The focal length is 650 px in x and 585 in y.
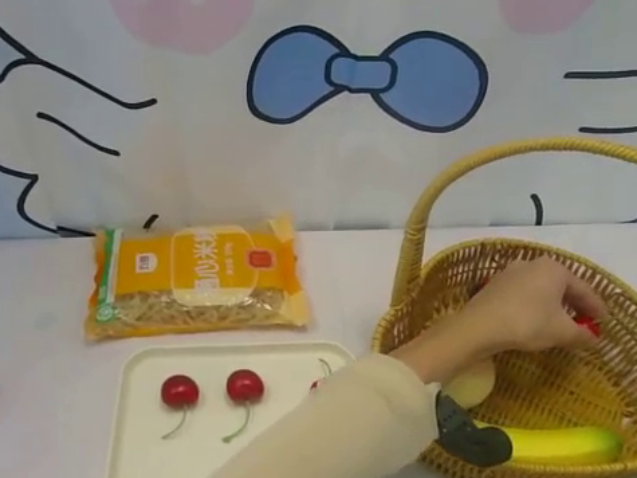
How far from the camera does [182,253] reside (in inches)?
25.42

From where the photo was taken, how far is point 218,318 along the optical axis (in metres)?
0.62

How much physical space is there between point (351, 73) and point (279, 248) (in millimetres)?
205

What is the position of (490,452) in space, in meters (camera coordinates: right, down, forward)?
(0.111, 0.153, 0.426)

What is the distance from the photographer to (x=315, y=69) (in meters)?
0.60

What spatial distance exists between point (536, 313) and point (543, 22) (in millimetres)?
269

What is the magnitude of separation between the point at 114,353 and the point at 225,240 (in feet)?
0.56

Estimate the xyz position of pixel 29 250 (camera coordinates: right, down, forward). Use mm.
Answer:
(-314, 14, 684)

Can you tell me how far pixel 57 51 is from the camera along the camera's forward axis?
539 mm

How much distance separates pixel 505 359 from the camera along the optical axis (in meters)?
0.62

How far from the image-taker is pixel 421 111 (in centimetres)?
62.5

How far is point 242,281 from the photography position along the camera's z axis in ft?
2.08

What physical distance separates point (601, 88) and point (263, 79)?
0.32 meters

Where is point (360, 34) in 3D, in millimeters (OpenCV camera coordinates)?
(35, -194, 578)

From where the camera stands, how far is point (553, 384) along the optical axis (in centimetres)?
59.4

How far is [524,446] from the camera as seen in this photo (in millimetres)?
500

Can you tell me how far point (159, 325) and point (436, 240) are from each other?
13.05 inches
